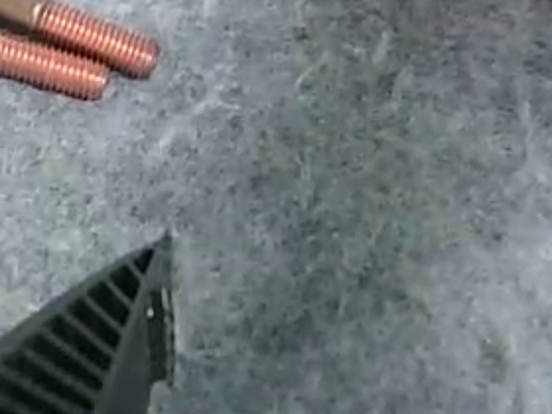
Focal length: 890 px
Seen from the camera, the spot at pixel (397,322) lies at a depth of 197 millimetres.
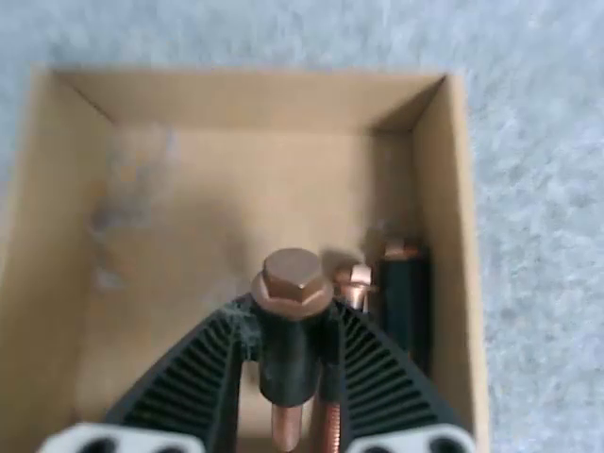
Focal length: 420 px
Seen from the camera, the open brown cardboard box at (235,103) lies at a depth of 181 millimetres.
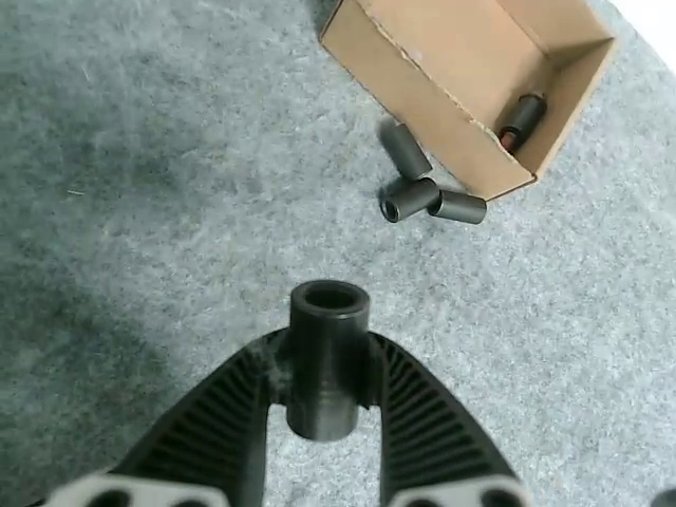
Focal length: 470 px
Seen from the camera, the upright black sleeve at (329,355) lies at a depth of 106 millimetres.
